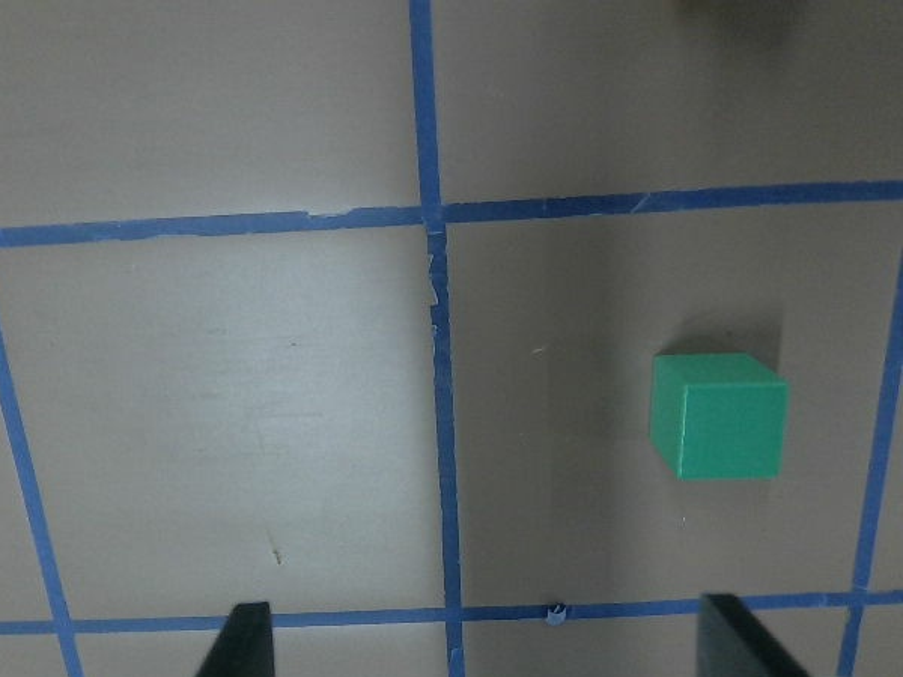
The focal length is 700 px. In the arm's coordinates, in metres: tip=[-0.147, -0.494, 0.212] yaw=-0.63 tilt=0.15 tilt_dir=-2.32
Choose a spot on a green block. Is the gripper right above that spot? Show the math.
Green block: at (717, 428)
Spot straight below the gripper: (457, 362)
Offset right in the picture ≈ 0.121 m
Offset up in the picture ≈ -0.021 m
Picture right, in the arm's axes = (cos(yaw), sin(yaw)) = (cos(-0.63), sin(-0.63)) = (0.808, -0.589)
Picture up, in the arm's axes = (-sin(yaw), cos(yaw)) = (0.589, 0.808)
Move = offset right × picture right + offset up × picture up = 0.121 × (0.808, -0.589) + (-0.021) × (0.589, 0.808) = (0.085, -0.088) m
Target = tip + move = (-0.147, -0.494) + (0.085, -0.088) = (-0.062, -0.582) m
Distance to move = √(0.085² + (-0.088)²) = 0.122 m
Lined up (within 0.02 m)? 0.122 ≥ 0.02, so no
